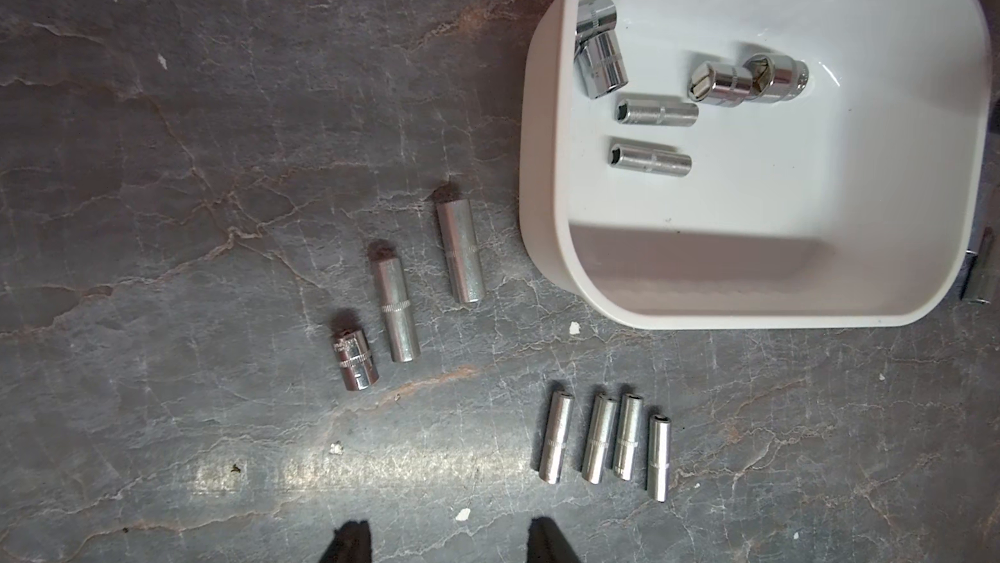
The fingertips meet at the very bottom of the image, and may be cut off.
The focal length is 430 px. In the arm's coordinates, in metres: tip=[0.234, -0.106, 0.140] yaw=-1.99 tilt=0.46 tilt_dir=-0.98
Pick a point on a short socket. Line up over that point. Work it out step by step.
Short socket: pixel (355, 358)
Spot straight below the gripper: (380, 379)
Error right in the picture ≈ -0.014 m
Error up in the picture ≈ 0.014 m
Picture right, in the arm's axes = (cos(yaw), sin(yaw)) = (cos(-1.99), sin(-1.99)) = (-0.407, -0.913)
Picture up, in the arm's axes = (-sin(yaw), cos(yaw)) = (0.913, -0.407)
Move = error right * picture right + error up * picture up = -0.014 * (-0.407, -0.913) + 0.014 * (0.913, -0.407) = (0.018, 0.007) m
New position = tip + move = (0.234, -0.106) + (0.018, 0.007) = (0.252, -0.099) m
Distance to move = sqrt(0.018^2 + 0.007^2) = 0.019 m
Already lined up (within 0.02 m)? 0.019 < 0.02, so yes
